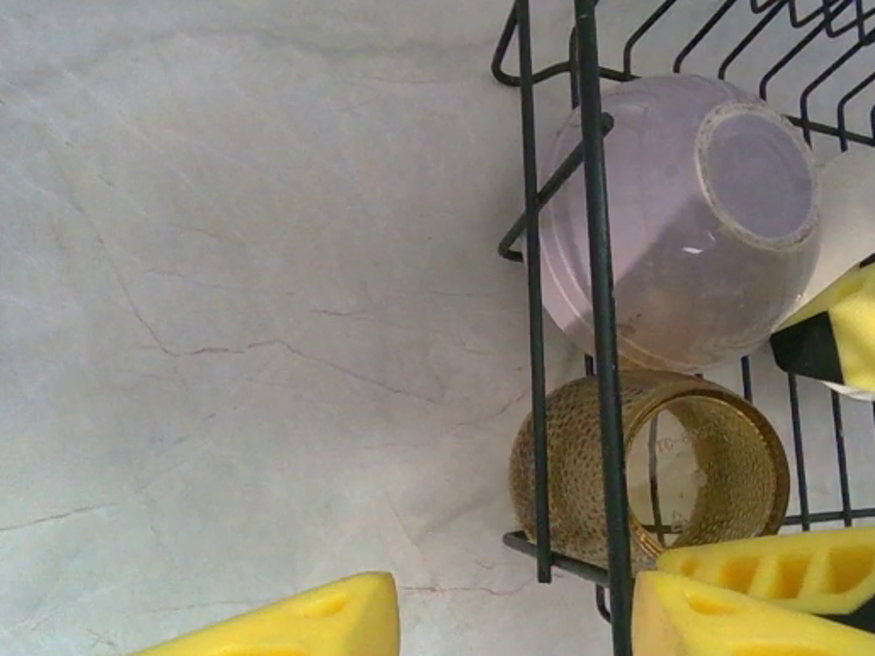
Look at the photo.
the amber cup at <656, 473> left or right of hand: Right.
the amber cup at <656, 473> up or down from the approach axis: Down.
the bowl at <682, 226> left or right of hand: Right.
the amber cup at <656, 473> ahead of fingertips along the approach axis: 14.1 cm.
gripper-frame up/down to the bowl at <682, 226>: Up: 1.9 cm.
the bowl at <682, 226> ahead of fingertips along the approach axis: 13.0 cm.
